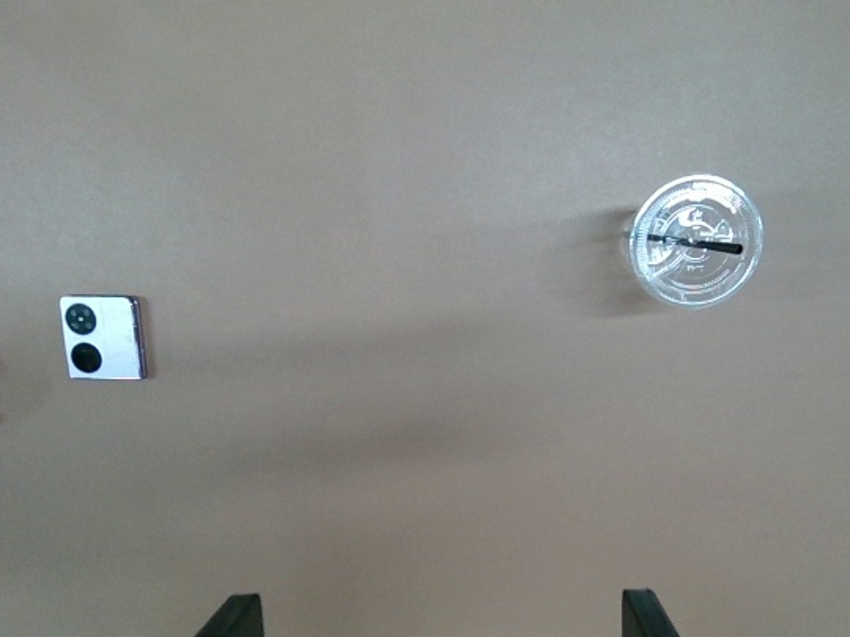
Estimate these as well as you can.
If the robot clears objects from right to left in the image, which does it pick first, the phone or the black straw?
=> the black straw
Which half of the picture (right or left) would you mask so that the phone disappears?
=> left
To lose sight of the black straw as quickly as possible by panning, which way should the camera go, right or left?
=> left
